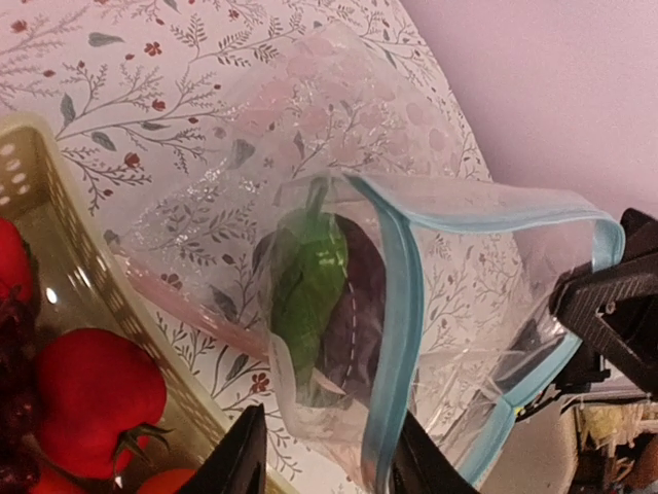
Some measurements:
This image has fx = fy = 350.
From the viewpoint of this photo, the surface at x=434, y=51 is 0.599 meters away.
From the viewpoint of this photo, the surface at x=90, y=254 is 0.142 meters away.
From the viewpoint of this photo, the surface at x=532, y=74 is 0.486 meters away.
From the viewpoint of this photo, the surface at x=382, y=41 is 0.460 meters away.
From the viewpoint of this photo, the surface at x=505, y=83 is 0.526 meters away.
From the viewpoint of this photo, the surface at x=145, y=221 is 0.219 meters away.
